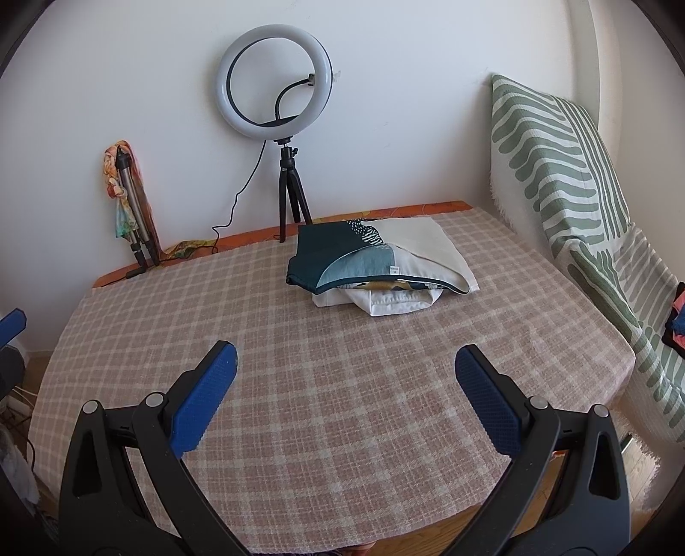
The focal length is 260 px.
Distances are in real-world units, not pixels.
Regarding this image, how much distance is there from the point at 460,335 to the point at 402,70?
1.876 feet

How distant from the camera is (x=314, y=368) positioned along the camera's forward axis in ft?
1.050

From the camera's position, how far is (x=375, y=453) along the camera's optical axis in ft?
0.750

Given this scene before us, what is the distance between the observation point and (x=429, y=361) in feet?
1.023

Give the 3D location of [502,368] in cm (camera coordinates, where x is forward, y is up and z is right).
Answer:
(28.5, -12.9, 21.0)

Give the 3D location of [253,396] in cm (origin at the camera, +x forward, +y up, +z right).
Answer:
(28.9, -15.6, -11.1)

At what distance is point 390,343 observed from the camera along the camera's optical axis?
342 mm

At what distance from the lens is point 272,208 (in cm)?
61.8

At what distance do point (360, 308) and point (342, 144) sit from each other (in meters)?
0.393

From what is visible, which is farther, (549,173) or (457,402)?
(549,173)

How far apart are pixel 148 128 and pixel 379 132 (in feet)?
1.794

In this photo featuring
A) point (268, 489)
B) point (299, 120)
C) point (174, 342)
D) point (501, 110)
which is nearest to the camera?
point (268, 489)

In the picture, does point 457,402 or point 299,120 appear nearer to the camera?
point 457,402

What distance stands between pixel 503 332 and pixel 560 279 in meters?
0.225

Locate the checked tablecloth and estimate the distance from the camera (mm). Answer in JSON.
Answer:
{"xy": [343, 406], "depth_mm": 276}

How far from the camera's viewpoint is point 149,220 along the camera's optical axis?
0.498 m

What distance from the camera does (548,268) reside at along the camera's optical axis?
0.429 metres

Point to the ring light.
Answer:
(274,81)

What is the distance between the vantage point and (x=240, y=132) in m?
0.466
